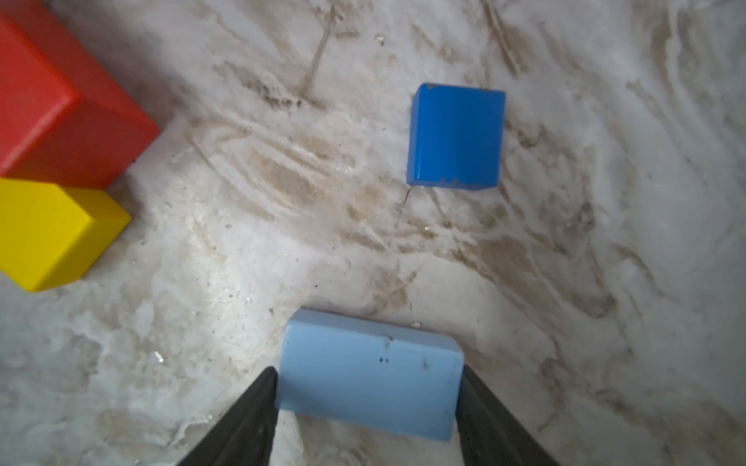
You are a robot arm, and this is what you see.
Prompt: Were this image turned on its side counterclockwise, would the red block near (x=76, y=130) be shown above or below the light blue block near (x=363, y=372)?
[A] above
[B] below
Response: B

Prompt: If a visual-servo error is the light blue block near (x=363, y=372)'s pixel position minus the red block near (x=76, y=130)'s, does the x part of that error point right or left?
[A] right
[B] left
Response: A

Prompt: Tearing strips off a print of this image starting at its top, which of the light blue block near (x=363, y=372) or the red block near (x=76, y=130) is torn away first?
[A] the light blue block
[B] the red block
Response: B

